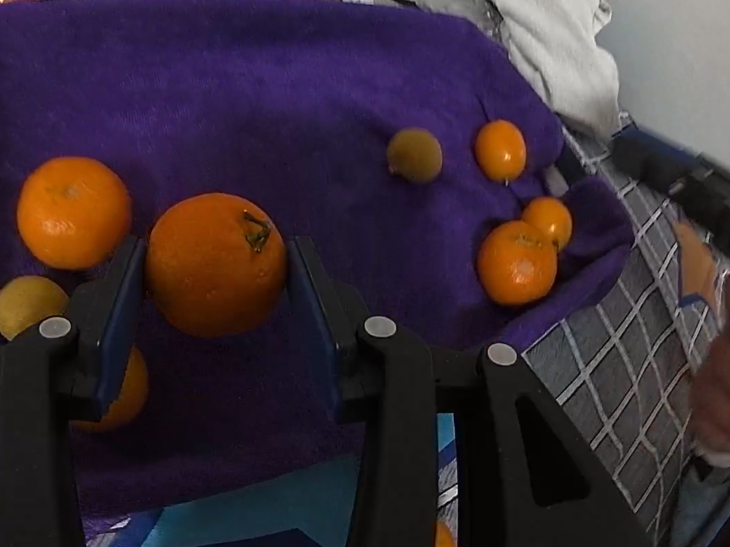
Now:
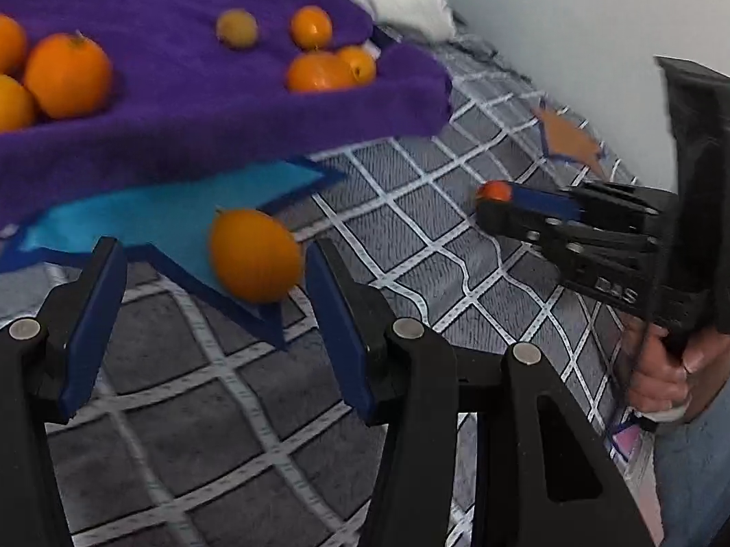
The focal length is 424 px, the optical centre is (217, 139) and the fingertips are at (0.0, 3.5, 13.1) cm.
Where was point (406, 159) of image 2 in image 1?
[572, 348]
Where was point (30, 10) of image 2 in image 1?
[126, 98]
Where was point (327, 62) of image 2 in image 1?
[527, 240]
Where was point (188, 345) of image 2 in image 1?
out of view
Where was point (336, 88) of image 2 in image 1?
[542, 291]
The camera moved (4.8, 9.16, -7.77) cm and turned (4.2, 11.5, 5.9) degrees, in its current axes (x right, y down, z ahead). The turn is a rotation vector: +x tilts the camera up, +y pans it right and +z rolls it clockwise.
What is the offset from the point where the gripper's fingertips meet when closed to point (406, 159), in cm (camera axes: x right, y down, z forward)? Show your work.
In image 1: (572, 348)
Lens distortion: too large to triangulate
Estimated depth ≈ 24.8 cm
Right of the camera ≈ 11.8 cm
Down from the camera ≈ 1.3 cm
Offset = (right, down, depth) - fingertips = (11.8, 1.3, 24.8) - (0.0, 3.5, 13.1) = (11.8, -2.2, 11.7) cm
Between the fingers? no
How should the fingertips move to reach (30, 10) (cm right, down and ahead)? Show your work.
In image 1: (126, 98)
Lens distortion: too large to triangulate
Estimated depth ≈ 26.7 cm
Right of the camera ≈ -13.1 cm
Down from the camera ≈ -9.0 cm
Offset = (right, down, depth) - fingertips = (-13.1, -9.0, 26.7) - (0.0, 3.5, 13.1) = (-13.1, -12.5, 13.6) cm
Between the fingers? no
